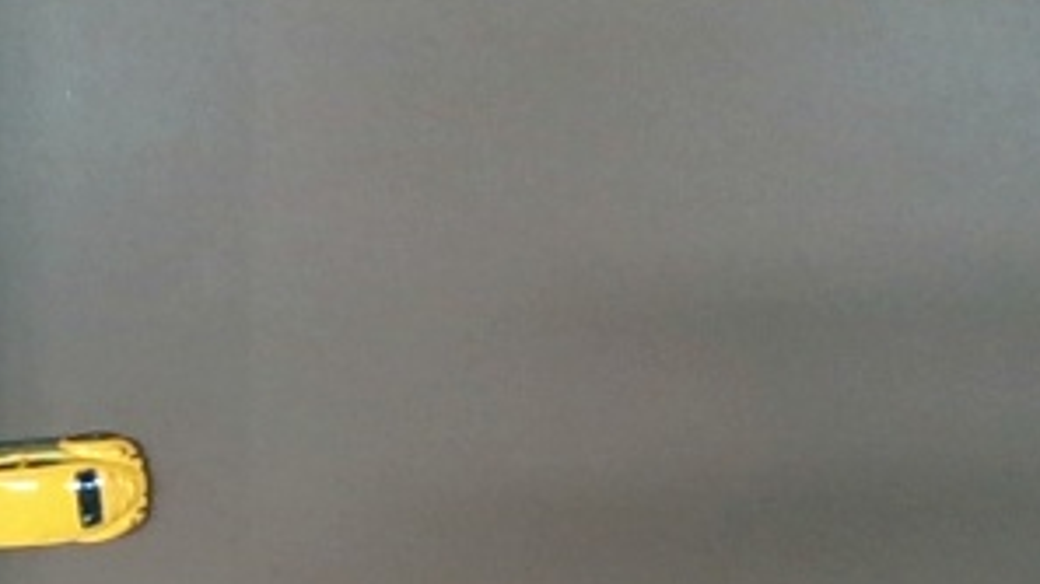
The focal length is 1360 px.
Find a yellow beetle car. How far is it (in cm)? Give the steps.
Position in the image: (15, 494)
Opposite edges: (24, 443), (32, 547)
Apparent size = √((32 − 24)² + (547 − 443)²) = 104 px
True size ≈ 4.6 cm
Depth = focal length × true size / apparent size = 1360 × 4.6 / 104 = 60.2 cm
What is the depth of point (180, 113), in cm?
58.6
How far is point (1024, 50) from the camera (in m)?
0.58
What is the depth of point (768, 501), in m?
0.61
